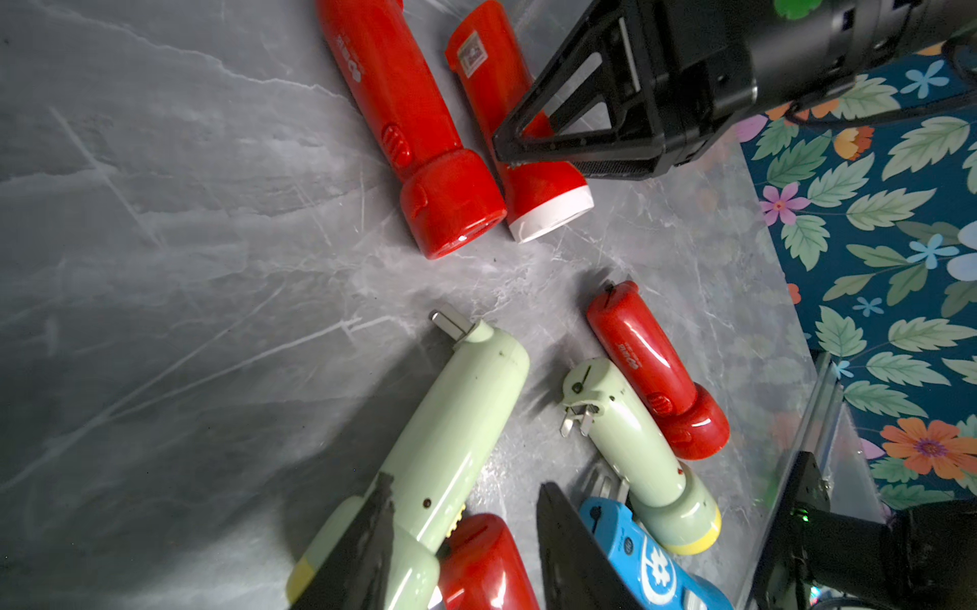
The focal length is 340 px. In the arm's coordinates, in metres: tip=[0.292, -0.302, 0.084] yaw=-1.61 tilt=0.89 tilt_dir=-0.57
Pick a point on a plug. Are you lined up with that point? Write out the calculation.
Plug: at (450, 322)
Where the gripper would land, going straight down: (423, 478)
Offset right in the image ≈ 0.024 m
Offset up in the image ≈ 0.062 m
Image right, in the arm's axes = (cos(yaw), sin(yaw)) = (cos(-1.61), sin(-1.61)) = (-0.039, -0.999)
Image up, in the arm's axes = (-sin(yaw), cos(yaw)) = (0.999, -0.039)
Move = offset right × image right + offset up × image up = 0.024 × (-0.039, -0.999) + 0.062 × (0.999, -0.039) = (0.061, -0.026) m
New position = tip + move = (0.292, -0.302) + (0.061, -0.026) = (0.353, -0.328) m
Distance to move = √(0.061² + (-0.026)²) = 0.066 m
Lined up (within 0.02 m)? 0.066 ≥ 0.02, so no
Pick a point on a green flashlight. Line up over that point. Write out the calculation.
Green flashlight: at (454, 418)
Where the gripper would land, going straight down: (423, 478)
Offset right in the image ≈ 0.013 m
Offset up in the image ≈ 0.020 m
Image right, in the arm's axes = (cos(yaw), sin(yaw)) = (cos(-1.61), sin(-1.61)) = (-0.039, -0.999)
Image up, in the arm's axes = (-sin(yaw), cos(yaw)) = (0.999, -0.039)
Move = offset right × image right + offset up × image up = 0.013 × (-0.039, -0.999) + 0.020 × (0.999, -0.039) = (0.019, -0.014) m
New position = tip + move = (0.292, -0.302) + (0.019, -0.014) = (0.311, -0.316) m
Distance to move = √(0.019² + (-0.014)²) = 0.024 m
Lined up already (within 0.02 m)? 0.024 ≥ 0.02, so no
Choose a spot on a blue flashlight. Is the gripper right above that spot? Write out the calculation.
Blue flashlight: at (651, 565)
Where the gripper would land, going straight down: (423, 478)
Offset right in the image ≈ 0.141 m
Offset up in the image ≈ -0.056 m
Image right, in the arm's axes = (cos(yaw), sin(yaw)) = (cos(-1.61), sin(-1.61)) = (-0.039, -0.999)
Image up, in the arm's axes = (-sin(yaw), cos(yaw)) = (0.999, -0.039)
Move = offset right × image right + offset up × image up = 0.141 × (-0.039, -0.999) + (-0.056) × (0.999, -0.039) = (-0.061, -0.139) m
New position = tip + move = (0.292, -0.302) + (-0.061, -0.139) = (0.231, -0.441) m
Distance to move = √((-0.061)² + (-0.139)²) = 0.152 m
Lined up (within 0.02 m)? 0.152 ≥ 0.02, so no
